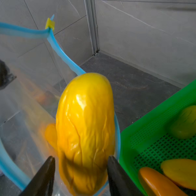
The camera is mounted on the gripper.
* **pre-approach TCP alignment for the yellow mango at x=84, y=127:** right: 0.0 cm; up: 3.4 cm
